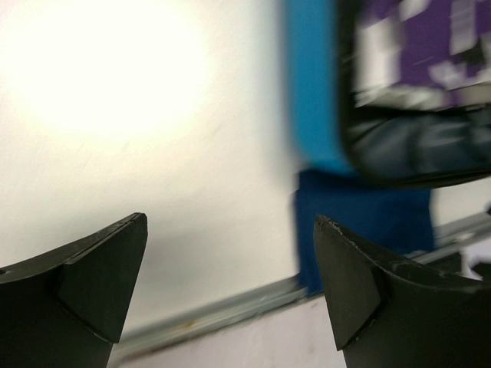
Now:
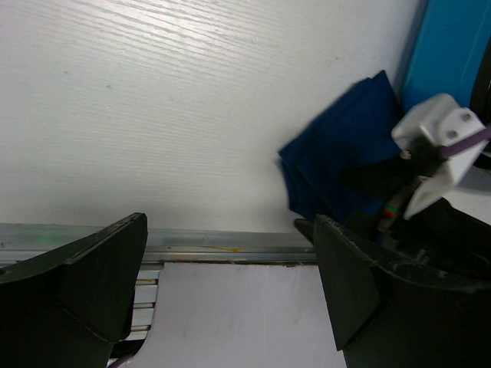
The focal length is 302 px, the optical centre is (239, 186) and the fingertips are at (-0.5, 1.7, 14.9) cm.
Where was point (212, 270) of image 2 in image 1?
[167, 355]
